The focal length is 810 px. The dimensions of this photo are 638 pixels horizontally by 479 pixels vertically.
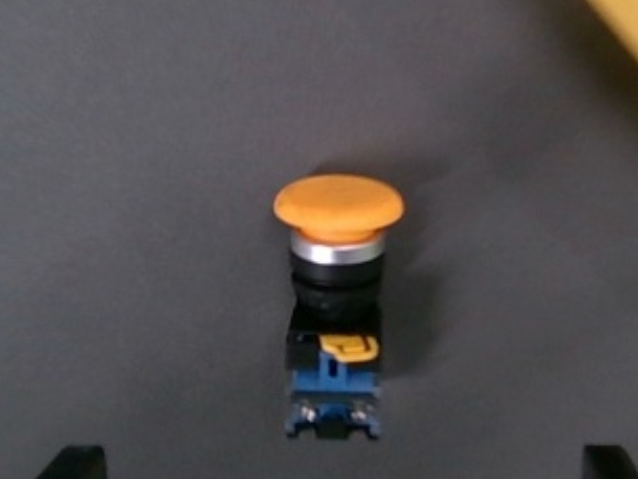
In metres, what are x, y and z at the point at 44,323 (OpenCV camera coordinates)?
(-0.094, 0.028, 0.288)

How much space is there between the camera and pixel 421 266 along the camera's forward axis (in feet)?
0.895

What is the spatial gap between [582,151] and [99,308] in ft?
0.559

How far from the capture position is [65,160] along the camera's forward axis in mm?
265

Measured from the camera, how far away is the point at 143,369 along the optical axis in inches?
11.55

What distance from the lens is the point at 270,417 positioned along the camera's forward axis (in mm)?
298

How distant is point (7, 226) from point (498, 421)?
0.183 m

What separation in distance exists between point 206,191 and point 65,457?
12.9 centimetres

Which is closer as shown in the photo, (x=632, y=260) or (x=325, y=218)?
(x=325, y=218)

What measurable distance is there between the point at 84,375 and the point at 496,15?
0.187m

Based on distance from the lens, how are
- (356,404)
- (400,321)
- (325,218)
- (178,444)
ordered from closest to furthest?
(325,218) → (356,404) → (400,321) → (178,444)

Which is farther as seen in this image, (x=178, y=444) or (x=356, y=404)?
(x=178, y=444)

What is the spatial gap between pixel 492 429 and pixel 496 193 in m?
0.091

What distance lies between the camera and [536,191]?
0.853ft

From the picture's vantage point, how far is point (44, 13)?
0.248 metres

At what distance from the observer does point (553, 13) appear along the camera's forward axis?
9.37 inches

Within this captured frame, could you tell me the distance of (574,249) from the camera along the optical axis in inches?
10.51

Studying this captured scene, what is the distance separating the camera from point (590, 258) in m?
0.268

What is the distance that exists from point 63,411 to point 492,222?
0.167 m

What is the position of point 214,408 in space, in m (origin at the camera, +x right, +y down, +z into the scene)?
(-0.037, 0.060, 0.298)

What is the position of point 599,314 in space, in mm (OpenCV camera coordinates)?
(97, 26, 275)

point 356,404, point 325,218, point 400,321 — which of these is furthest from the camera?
point 400,321
